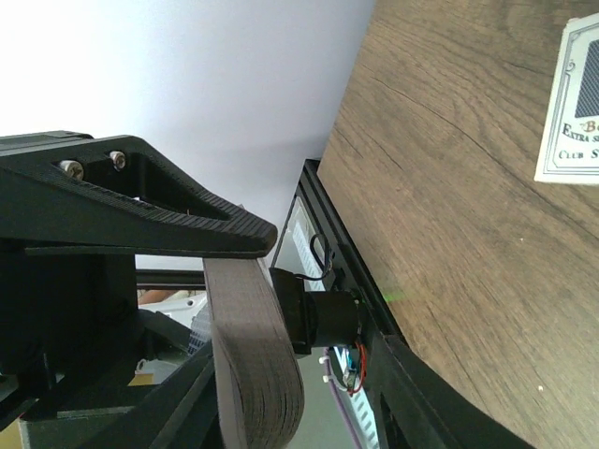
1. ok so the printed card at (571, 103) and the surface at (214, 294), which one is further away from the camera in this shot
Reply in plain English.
Looks like the printed card at (571, 103).
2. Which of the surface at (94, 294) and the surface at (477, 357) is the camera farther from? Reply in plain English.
The surface at (477, 357) is further.
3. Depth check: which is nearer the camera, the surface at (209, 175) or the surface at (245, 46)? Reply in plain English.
The surface at (245, 46), by the look of it.
